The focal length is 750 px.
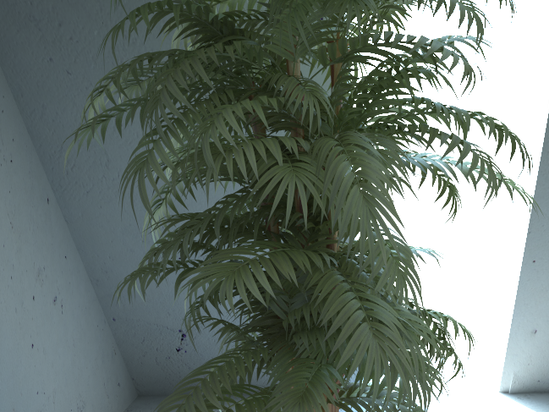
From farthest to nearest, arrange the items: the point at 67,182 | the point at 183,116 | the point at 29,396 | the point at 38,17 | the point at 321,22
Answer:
the point at 67,182, the point at 29,396, the point at 38,17, the point at 321,22, the point at 183,116

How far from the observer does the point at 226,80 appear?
1629mm

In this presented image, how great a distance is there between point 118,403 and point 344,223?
2.58 meters

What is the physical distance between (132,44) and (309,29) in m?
1.09

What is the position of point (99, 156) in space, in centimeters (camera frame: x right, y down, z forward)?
(-62, -17, 275)

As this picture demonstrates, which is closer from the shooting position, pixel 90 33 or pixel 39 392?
pixel 90 33

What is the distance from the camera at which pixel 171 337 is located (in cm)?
343

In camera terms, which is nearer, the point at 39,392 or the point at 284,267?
the point at 284,267

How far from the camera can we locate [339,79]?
5.09 feet

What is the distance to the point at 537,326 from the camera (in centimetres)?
318

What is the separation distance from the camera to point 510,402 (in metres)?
3.39

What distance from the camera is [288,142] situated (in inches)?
53.8

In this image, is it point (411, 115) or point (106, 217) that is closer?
point (411, 115)

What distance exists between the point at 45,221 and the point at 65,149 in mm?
281

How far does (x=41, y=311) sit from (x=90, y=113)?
3.76 ft

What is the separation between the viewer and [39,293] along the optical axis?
108 inches

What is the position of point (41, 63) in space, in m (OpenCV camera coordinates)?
(-0.74, -0.46, 2.51)

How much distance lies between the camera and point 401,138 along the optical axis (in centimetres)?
168

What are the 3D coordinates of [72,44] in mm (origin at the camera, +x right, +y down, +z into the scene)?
(-633, -506, 2449)

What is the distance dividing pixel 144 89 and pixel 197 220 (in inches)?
20.3

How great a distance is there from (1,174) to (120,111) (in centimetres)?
101

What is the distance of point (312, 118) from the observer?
142cm

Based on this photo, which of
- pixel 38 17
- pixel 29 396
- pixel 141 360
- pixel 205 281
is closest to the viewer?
pixel 205 281
